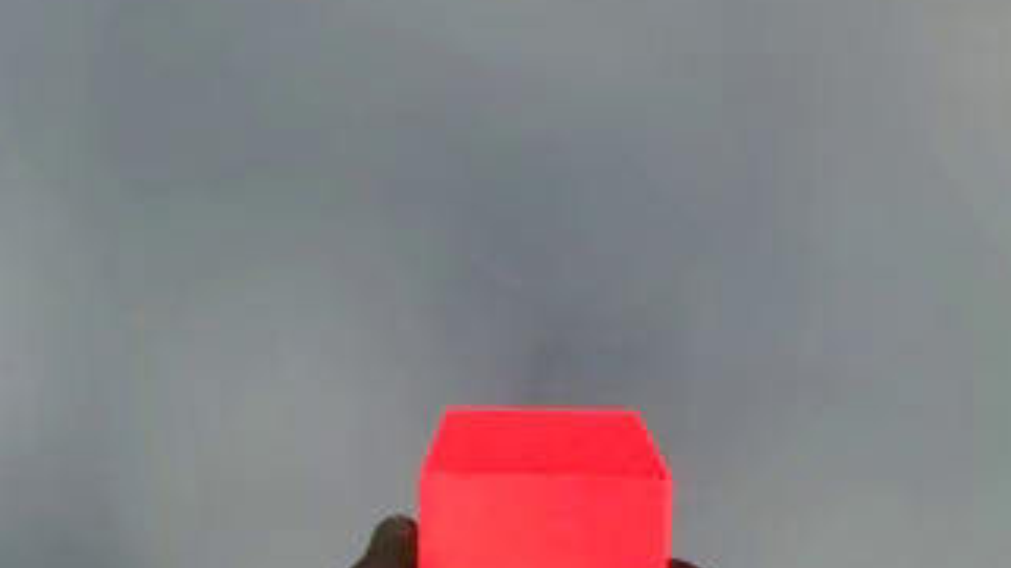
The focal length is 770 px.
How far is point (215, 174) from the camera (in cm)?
15.7
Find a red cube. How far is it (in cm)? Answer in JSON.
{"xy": [541, 563], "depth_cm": 11.0}
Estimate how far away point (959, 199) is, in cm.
16.4
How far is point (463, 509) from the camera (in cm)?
11.0
